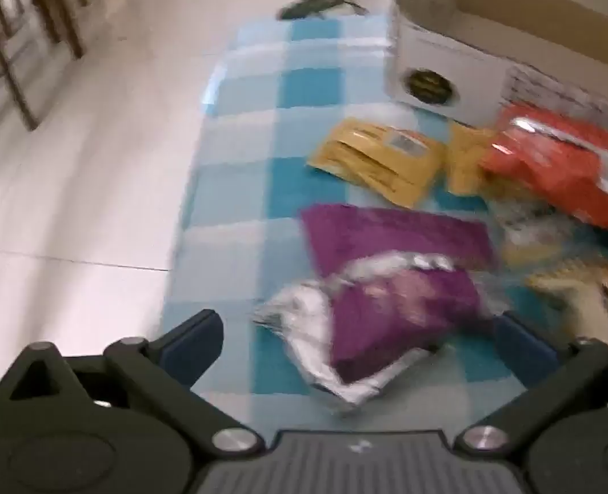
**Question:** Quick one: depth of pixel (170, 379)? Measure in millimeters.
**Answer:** 81 mm

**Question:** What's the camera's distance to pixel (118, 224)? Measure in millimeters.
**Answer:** 727 mm

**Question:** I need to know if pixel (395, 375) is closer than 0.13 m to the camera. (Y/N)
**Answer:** N

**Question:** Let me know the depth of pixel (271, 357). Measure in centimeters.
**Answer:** 22.8 cm

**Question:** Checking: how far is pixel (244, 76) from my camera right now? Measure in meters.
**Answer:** 0.399 m

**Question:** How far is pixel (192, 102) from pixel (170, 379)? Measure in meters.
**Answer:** 0.936 m

